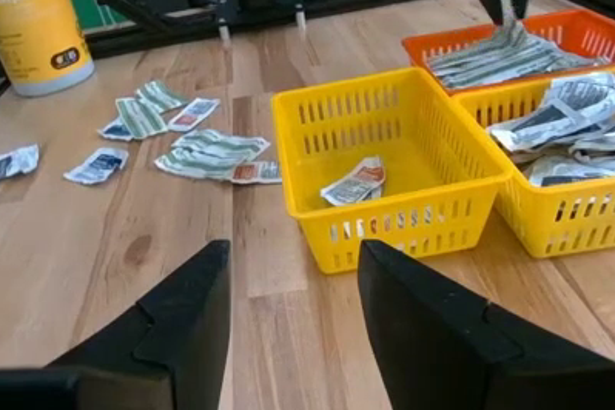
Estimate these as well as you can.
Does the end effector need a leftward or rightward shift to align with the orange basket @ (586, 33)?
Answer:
Right, I think.
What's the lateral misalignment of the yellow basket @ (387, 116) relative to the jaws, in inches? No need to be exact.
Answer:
Close to 4 in to the right.
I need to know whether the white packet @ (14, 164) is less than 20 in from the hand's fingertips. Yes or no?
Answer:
Yes.
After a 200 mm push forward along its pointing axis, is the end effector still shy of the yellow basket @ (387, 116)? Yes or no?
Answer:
Yes.
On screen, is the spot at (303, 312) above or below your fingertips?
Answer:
The spot at (303, 312) appears below the fingertips in the image.
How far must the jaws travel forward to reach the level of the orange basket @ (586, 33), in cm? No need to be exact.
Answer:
Around 32 cm to go.
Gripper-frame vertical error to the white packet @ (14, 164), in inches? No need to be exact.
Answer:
Move 4 in down.
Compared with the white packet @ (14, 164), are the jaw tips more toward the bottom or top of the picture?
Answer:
The jaw tips are nearer the bottom of the picture than the white packet @ (14, 164).
